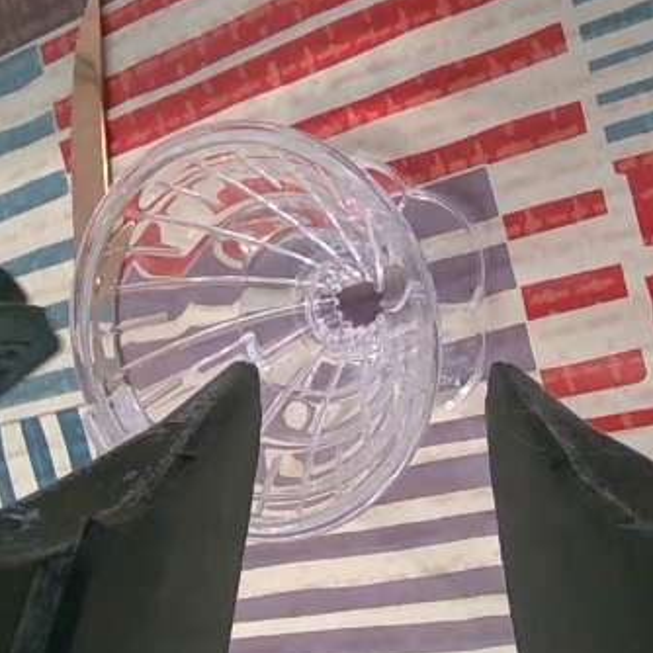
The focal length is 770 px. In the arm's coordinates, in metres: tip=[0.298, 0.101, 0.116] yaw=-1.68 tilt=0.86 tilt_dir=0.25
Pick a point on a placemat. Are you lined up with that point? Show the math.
Placemat: at (622, 34)
Spot straight below the gripper: (495, 308)
Gap right in the picture: about 0.037 m
Gap up in the picture: about 0.085 m
Picture right, in the arm's axes = (cos(yaw), sin(yaw)) = (cos(-1.68), sin(-1.68)) = (-0.109, -0.994)
Picture up, in the arm's axes = (-sin(yaw), cos(yaw)) = (0.994, -0.109)
Move = gap right * picture right + gap up * picture up = 0.037 * (-0.109, -0.994) + 0.085 * (0.994, -0.109) = (0.080, -0.046) m
Target = tip + move = (0.298, 0.101) + (0.080, -0.046) = (0.378, 0.055) m
Distance to move = sqrt(0.080^2 + (-0.046)^2) = 0.092 m
Lined up (within 0.02 m)? 0.092 >= 0.02, so no
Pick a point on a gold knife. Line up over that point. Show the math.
Gold knife: at (88, 147)
Spot straight below the gripper: (495, 308)
Gap right in the picture: about -0.163 m
Gap up in the picture: about 0.057 m
Picture right, in the arm's axes = (cos(yaw), sin(yaw)) = (cos(-1.68), sin(-1.68)) = (-0.109, -0.994)
Picture up, in the arm's axes = (-sin(yaw), cos(yaw)) = (0.994, -0.109)
Move = gap right * picture right + gap up * picture up = -0.163 * (-0.109, -0.994) + 0.057 * (0.994, -0.109) = (0.074, 0.156) m
Target = tip + move = (0.298, 0.101) + (0.074, 0.156) = (0.372, 0.257) m
Distance to move = sqrt(0.074^2 + 0.156^2) = 0.173 m
Lined up before the move (within 0.02 m)? 0.173 >= 0.02, so no
